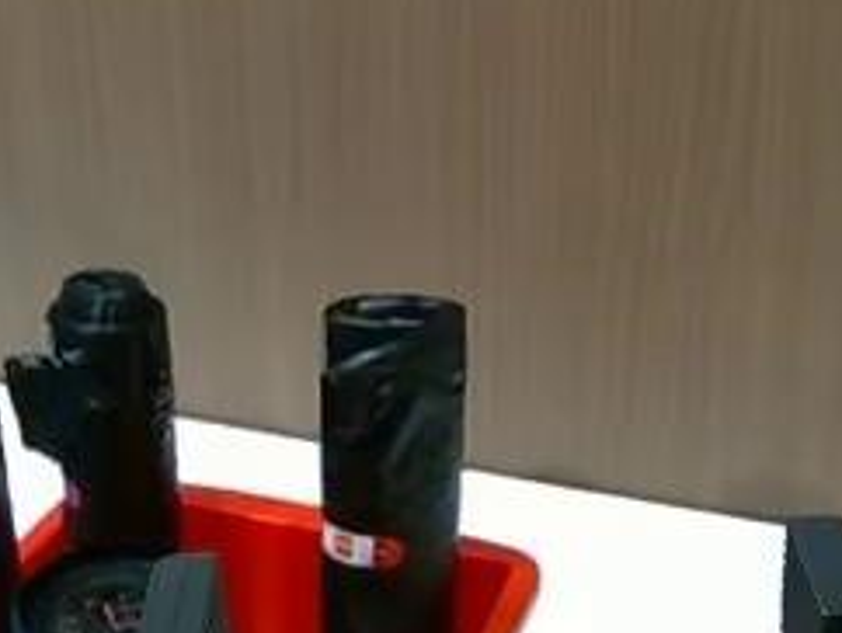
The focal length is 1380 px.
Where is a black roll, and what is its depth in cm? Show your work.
Position in the image: (391, 391)
Edge pixels: (325, 546), (454, 546)
Size in pixels = 454 − 325 = 129 px
True size ≈ 4.1 cm
Distance from the camera = focal length × true size / size in pixels = 1380 × 4.1 / 129 = 43.9 cm
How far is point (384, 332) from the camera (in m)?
0.421
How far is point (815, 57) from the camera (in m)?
0.549
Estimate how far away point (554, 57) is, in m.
0.585
